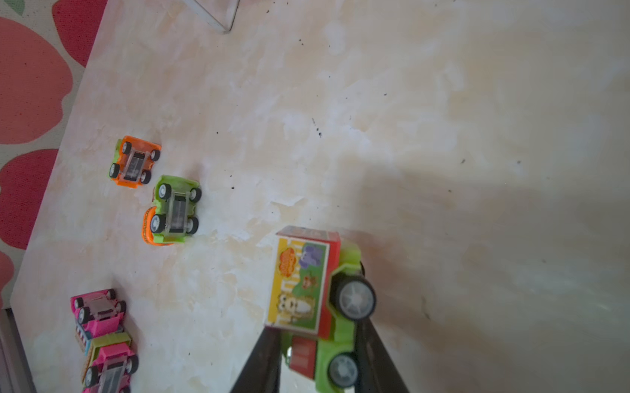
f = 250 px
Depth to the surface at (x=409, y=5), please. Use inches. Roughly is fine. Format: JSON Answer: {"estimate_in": 5}
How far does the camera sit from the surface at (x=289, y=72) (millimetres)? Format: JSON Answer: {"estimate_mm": 175}
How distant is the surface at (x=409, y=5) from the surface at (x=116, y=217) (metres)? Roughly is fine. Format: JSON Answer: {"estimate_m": 0.33}
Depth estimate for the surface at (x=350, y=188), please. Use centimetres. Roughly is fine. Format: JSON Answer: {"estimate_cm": 14}
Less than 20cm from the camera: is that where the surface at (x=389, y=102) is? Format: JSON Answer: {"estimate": true}
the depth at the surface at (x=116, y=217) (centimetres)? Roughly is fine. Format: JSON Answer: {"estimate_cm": 28}
